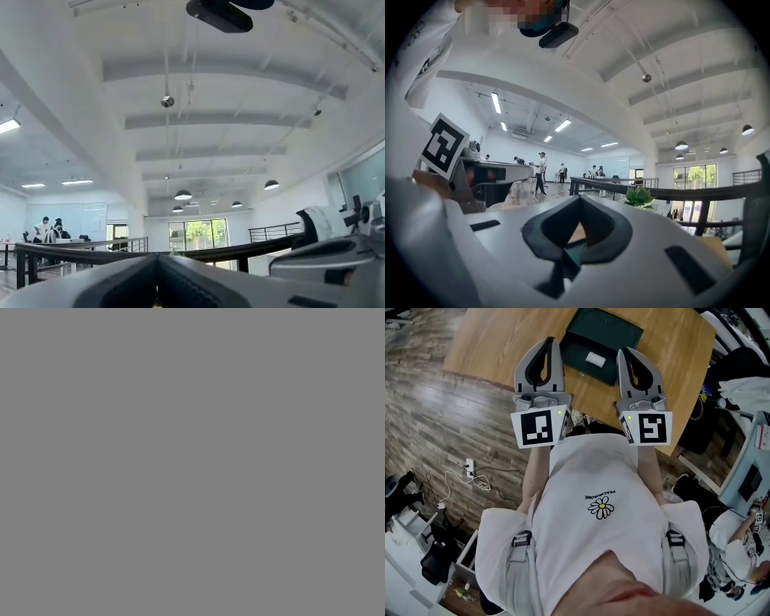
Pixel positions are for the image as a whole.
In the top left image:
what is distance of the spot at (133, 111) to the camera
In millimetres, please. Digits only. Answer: 3156
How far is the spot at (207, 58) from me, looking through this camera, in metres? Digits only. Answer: 2.420
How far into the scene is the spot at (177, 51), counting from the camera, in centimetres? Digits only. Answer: 221.2
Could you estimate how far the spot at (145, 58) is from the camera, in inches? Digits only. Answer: 85.7
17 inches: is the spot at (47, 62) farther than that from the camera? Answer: yes
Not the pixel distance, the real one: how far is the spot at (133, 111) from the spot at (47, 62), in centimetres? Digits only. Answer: 229.0
